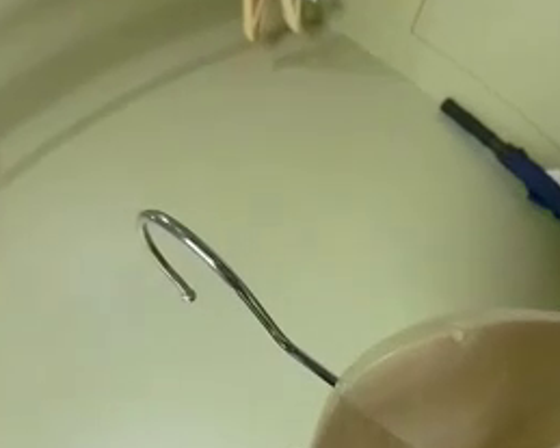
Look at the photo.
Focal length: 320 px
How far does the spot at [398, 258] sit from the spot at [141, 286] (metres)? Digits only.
0.374
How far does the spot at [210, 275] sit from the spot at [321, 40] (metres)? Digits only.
0.643
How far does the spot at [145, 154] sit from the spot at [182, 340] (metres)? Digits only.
0.326
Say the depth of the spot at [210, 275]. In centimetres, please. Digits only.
46.2
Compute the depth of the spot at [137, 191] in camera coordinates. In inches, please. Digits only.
21.2
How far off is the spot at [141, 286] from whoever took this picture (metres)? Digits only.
0.454
